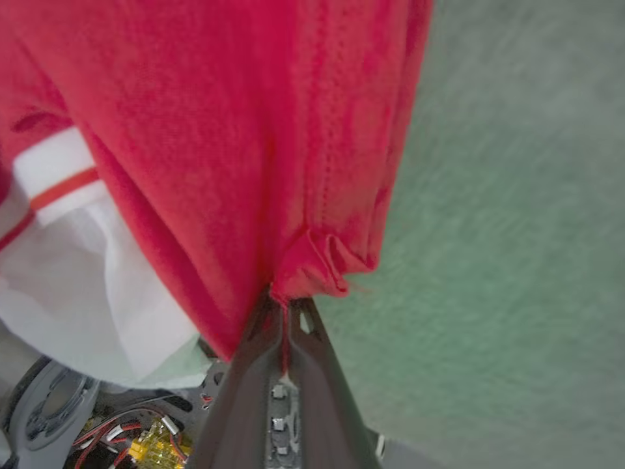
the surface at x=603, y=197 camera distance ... 0.074 m
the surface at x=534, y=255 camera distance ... 0.085 m
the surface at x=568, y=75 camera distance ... 0.065 m
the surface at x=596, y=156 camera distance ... 0.070 m
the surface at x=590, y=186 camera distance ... 0.074 m
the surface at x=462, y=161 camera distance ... 0.079 m
